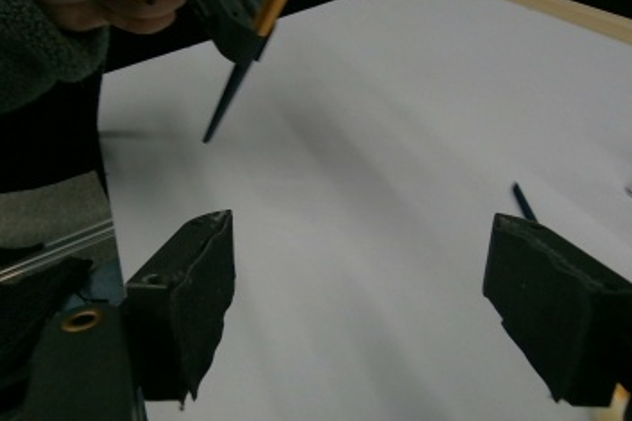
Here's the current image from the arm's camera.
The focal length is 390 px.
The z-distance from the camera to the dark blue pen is 27 centimetres.
